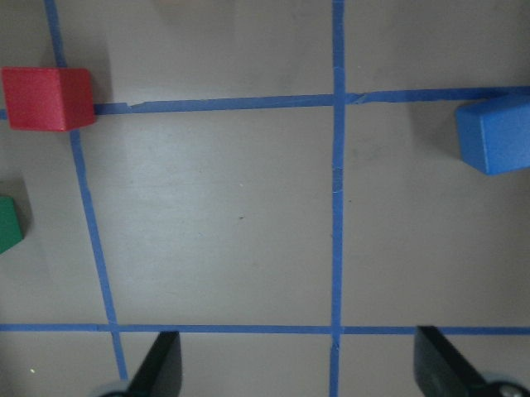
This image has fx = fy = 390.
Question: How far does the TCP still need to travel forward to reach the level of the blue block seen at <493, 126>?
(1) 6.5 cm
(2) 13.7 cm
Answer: 2

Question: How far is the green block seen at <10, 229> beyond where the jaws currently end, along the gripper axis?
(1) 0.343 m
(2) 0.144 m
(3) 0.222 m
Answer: 3

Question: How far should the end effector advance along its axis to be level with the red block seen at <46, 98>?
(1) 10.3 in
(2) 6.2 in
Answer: 2

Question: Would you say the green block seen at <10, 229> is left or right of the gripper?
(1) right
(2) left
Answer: 2

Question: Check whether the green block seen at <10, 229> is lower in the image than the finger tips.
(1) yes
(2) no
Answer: 2

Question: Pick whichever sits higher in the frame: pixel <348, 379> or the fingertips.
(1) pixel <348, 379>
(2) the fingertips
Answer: 2

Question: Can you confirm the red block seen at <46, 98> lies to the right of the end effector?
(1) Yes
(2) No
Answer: 2

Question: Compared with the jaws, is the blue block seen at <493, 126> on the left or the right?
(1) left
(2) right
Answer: 2

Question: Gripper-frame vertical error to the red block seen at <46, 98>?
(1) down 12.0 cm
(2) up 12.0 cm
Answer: 2

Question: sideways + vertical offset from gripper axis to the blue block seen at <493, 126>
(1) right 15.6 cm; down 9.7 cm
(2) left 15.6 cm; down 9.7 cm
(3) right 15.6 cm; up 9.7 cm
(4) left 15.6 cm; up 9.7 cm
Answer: 3

